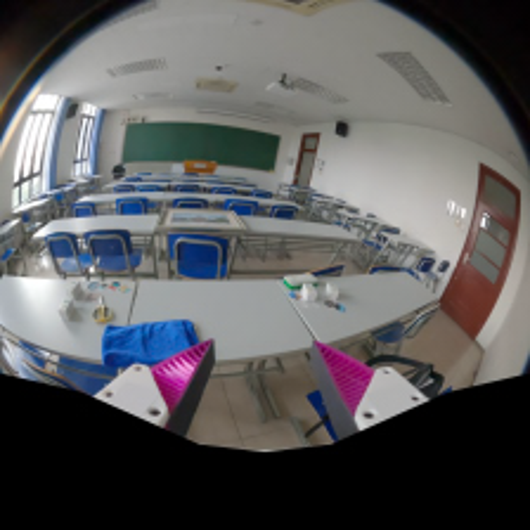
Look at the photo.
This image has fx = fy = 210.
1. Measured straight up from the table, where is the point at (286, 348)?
Its height is 0.0 centimeters.
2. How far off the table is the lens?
The camera is at 47.9 centimeters.
